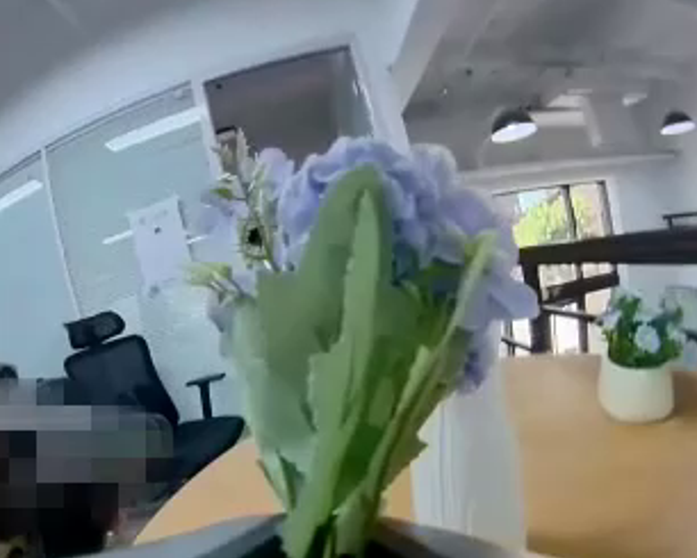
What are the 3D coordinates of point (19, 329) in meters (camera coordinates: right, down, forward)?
(-2.144, 0.219, 1.668)

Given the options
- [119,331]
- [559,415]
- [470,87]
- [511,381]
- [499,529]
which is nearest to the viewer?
[499,529]

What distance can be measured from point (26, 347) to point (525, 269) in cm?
281.0

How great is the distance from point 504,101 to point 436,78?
1.271 meters

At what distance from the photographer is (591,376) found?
0.541 m

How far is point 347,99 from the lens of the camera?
2110mm

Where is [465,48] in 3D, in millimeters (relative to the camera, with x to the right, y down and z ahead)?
(1266, -2519, 3452)

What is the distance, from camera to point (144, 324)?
1.731 meters

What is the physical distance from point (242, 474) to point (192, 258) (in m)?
1.532

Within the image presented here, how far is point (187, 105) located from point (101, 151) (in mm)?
574

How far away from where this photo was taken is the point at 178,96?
1.756 m

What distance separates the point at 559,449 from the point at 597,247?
0.675 meters

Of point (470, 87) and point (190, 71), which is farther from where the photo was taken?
point (470, 87)

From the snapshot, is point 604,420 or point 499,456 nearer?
point 499,456

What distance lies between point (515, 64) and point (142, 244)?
4415mm

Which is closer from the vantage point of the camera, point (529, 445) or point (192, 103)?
point (529, 445)

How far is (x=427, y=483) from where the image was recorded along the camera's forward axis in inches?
8.09

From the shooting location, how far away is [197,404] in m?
1.733

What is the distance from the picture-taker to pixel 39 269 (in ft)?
5.530

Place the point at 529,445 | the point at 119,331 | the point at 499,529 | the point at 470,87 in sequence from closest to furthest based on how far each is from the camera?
the point at 499,529, the point at 529,445, the point at 119,331, the point at 470,87

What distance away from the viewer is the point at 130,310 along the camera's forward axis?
5.665ft

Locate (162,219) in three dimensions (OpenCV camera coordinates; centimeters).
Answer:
(-100.3, -35.6, 174.9)

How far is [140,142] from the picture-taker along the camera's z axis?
5.707 ft
